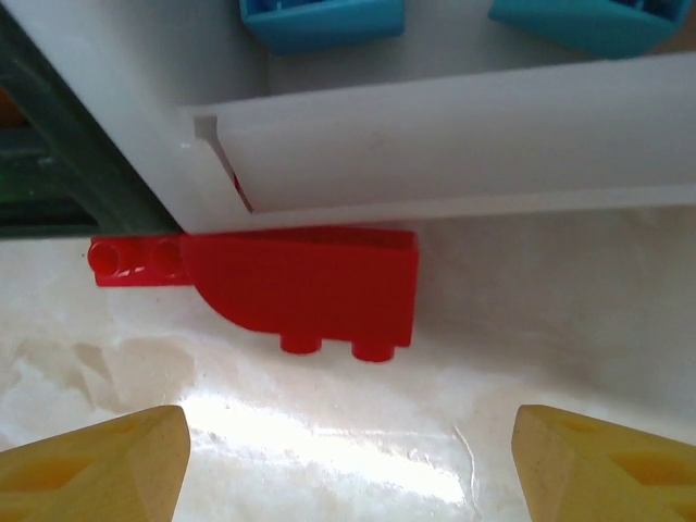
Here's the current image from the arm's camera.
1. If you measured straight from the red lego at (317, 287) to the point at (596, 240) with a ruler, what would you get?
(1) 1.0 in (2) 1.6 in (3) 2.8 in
(3)
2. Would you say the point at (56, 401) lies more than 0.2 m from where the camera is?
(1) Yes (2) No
(2)
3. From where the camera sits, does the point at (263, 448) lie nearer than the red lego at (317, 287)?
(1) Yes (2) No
(2)
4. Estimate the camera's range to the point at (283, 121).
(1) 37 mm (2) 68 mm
(2)
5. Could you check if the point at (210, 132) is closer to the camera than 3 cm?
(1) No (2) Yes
(1)
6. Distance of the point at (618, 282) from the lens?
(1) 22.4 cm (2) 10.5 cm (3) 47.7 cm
(2)
